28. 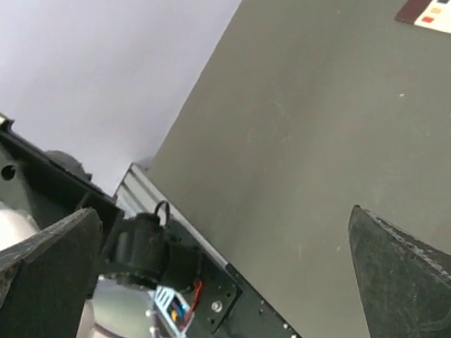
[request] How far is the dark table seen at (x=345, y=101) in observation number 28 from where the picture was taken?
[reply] 53.3 cm
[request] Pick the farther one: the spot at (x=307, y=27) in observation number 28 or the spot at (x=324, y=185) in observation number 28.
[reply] The spot at (x=307, y=27) in observation number 28
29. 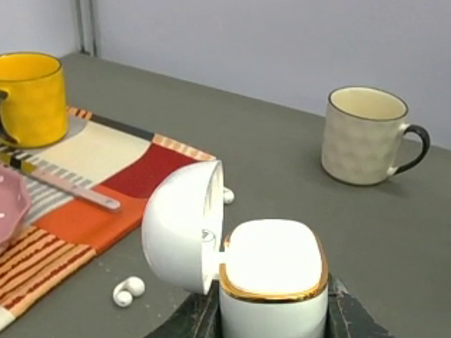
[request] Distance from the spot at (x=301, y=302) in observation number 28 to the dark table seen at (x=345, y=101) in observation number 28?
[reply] 24.7 cm
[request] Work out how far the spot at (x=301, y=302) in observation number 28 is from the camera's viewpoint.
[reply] 48.5 cm
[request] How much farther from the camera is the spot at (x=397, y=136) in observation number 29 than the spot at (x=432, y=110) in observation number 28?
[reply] 16.4 cm
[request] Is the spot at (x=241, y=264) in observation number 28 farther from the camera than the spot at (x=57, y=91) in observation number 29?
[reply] No
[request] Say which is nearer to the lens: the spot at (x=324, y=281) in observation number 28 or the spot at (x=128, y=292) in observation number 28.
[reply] The spot at (x=324, y=281) in observation number 28
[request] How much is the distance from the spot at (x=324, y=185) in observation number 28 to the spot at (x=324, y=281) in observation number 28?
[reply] 11.2 cm
